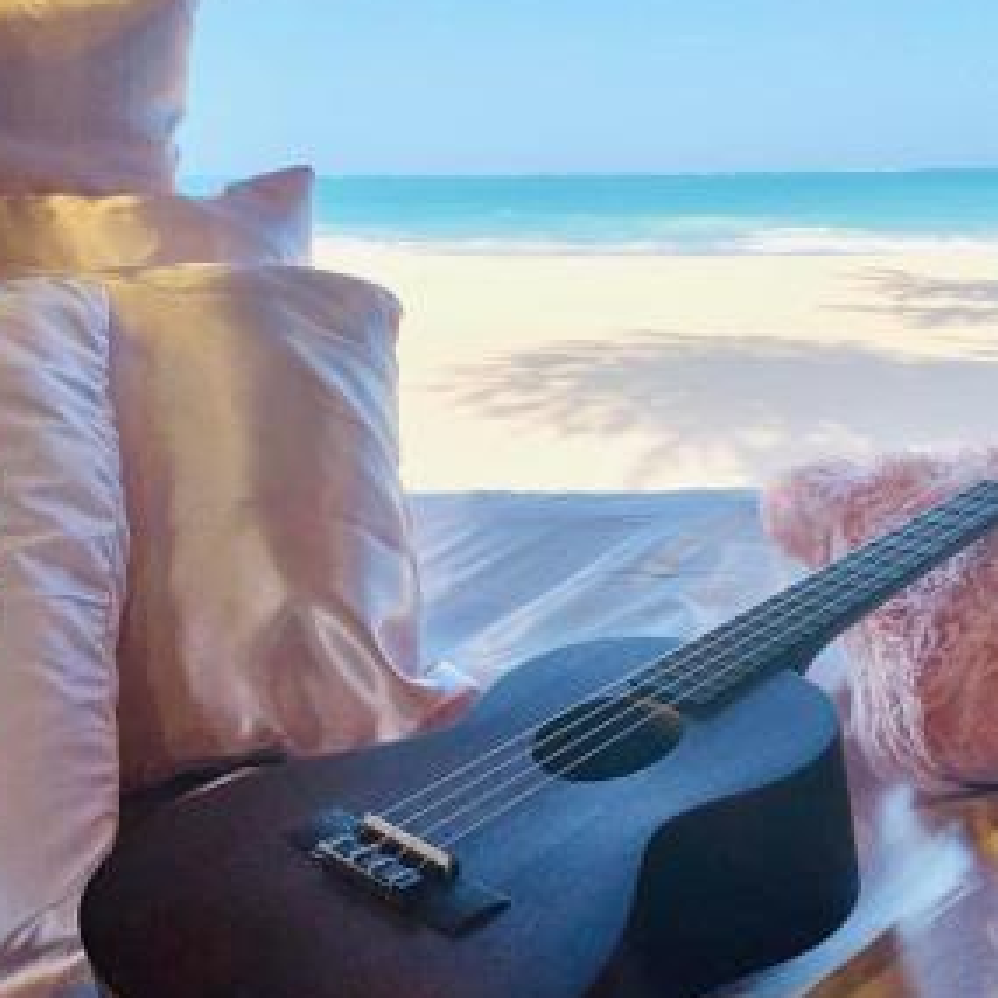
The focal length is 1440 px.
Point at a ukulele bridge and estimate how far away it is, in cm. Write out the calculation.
Location: (400, 870)
Edge pixels: (309, 828), (491, 915)
Span in pixels = √((491 - 309)² + (915 - 828)²) = 202 px
Real span ≈ 7.5 cm
Distance = focal length · real span / span in pixels = 1440 · 7.5 / 202 = 53.5 cm
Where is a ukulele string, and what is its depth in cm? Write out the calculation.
Location: (660, 667)
Edge pixels: (393, 821), (982, 499)
Span in pixels = √((982 - 393)² + (821 - 499)²) = 671 px
Real span ≈ 31.3 cm
Distance = focal length · real span / span in pixels = 1440 · 31.3 / 671 = 67.2 cm
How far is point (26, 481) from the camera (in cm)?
63.4
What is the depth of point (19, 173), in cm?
82.8
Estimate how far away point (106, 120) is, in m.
0.85
